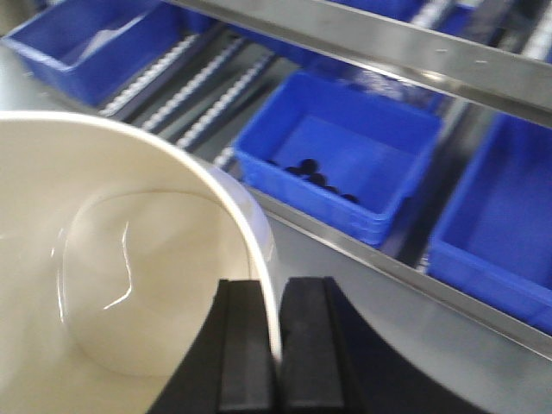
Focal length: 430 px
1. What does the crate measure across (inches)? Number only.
16.9
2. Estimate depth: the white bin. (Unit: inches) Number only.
8.1
